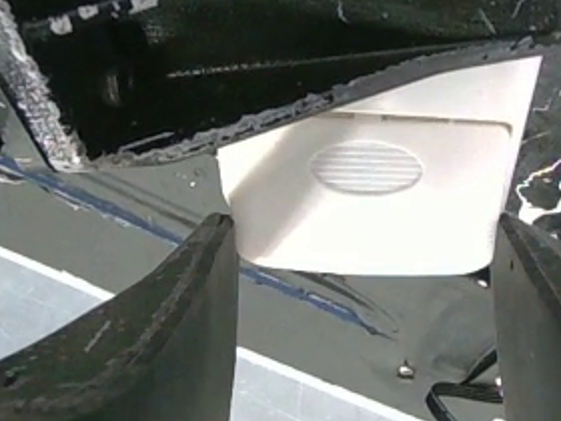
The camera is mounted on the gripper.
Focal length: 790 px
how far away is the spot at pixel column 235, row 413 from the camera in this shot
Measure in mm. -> ~489mm
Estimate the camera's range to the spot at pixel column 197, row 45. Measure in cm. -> ~11.0cm
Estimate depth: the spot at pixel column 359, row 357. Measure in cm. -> ~42.2cm
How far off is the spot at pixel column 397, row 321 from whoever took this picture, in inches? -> ~15.6in
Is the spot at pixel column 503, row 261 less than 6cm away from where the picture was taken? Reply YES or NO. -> NO
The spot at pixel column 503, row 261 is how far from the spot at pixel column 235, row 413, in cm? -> ~38.4cm
